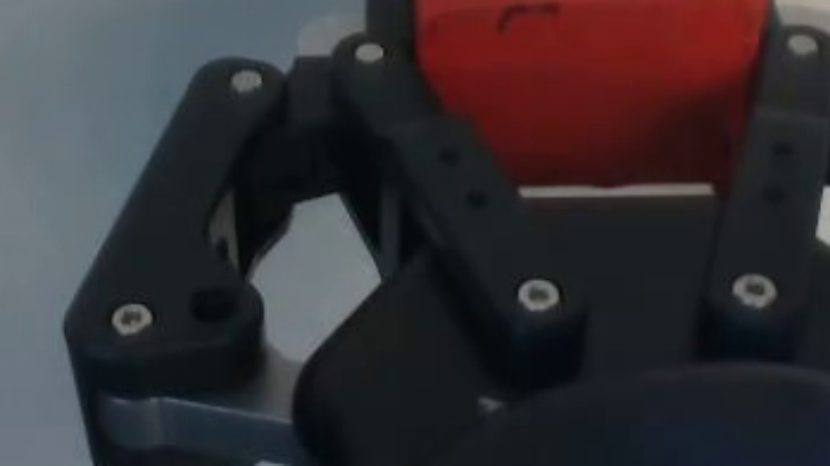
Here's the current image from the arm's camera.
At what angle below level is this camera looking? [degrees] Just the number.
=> 46
